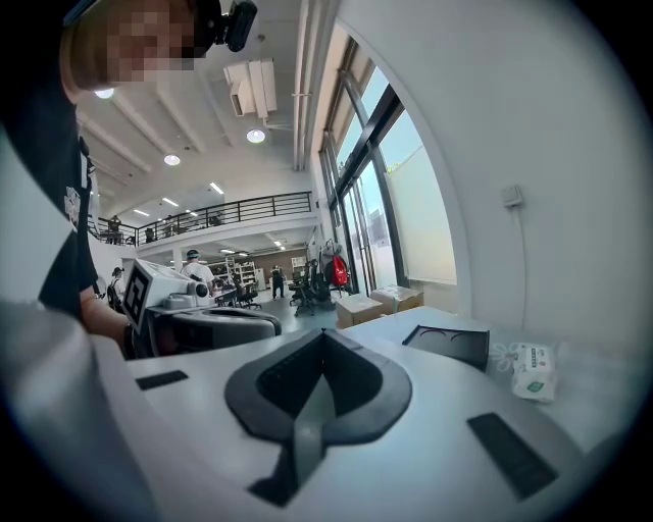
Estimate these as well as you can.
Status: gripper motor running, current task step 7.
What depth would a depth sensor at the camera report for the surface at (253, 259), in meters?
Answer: approximately 5.33 meters
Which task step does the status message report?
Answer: The status message reports task step 7.
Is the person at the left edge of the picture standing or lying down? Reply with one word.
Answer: Standing
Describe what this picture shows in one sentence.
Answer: A fisheye view across a pale tabletop shows a person in a dark top leaning in at the left, with a large bright room, tall windows and a railed upper level behind.
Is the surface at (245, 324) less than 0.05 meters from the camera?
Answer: no
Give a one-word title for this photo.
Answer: Workshop
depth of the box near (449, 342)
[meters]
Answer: approximately 0.35 meters
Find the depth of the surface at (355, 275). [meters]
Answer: approximately 3.28 meters
